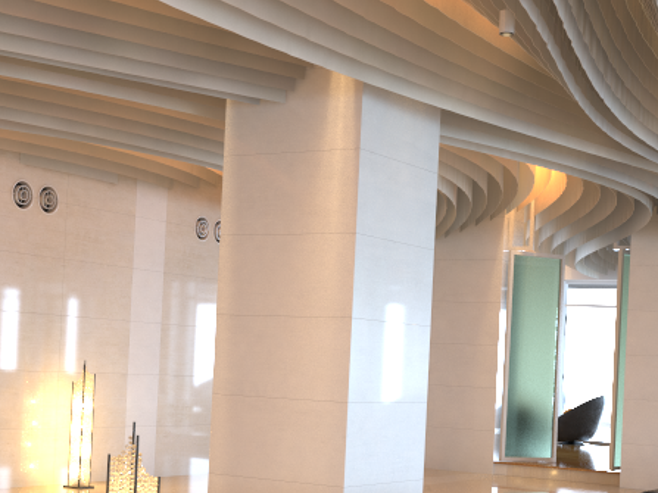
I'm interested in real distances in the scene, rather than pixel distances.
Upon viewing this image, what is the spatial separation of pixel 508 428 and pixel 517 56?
34.4 feet

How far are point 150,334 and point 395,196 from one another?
6.91 metres

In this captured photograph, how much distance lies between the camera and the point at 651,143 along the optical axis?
11173 mm

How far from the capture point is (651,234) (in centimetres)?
1835

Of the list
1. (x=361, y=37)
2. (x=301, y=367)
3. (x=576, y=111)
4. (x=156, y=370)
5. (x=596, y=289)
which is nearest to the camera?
(x=361, y=37)

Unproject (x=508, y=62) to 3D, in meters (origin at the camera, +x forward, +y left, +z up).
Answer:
(10.16, -1.37, 1.40)

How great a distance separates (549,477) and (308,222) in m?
10.4

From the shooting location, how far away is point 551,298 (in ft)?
66.0

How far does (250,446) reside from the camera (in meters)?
9.97

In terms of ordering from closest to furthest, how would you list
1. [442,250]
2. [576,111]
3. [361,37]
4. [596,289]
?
[361,37] → [576,111] → [442,250] → [596,289]

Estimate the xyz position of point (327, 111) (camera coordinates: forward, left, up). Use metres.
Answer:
(9.90, 0.01, 1.01)

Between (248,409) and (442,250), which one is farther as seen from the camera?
(442,250)

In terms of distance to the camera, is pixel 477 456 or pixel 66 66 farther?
pixel 477 456

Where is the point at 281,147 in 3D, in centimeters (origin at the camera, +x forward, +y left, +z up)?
(1009, 36, 75)

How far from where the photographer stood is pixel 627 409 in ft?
59.9

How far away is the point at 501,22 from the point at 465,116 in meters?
3.40

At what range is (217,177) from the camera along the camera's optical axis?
17.5 m

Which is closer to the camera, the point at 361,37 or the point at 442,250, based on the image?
the point at 361,37

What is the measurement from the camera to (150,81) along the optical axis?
9606mm

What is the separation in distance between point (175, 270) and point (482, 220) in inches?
196

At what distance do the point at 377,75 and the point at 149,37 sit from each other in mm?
1613

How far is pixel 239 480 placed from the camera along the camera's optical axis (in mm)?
9985

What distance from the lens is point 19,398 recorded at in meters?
14.4
